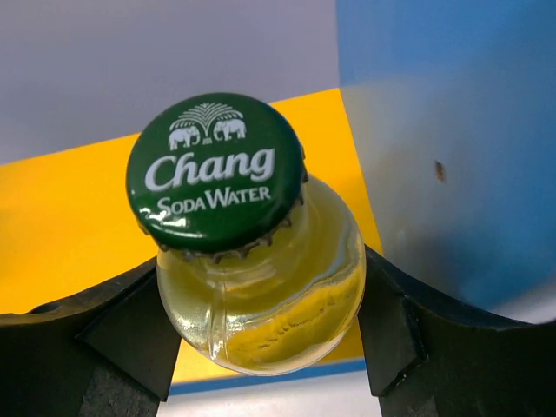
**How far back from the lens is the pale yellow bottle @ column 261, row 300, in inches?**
3.3 inches

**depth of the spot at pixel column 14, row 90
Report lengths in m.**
0.387 meters

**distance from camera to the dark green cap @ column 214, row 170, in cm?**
6.9 centimeters

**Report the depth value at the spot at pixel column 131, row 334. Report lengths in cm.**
8.8 centimeters

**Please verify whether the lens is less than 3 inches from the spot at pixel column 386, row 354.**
no

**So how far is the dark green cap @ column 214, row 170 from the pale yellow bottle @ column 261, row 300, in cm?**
3.4 centimeters

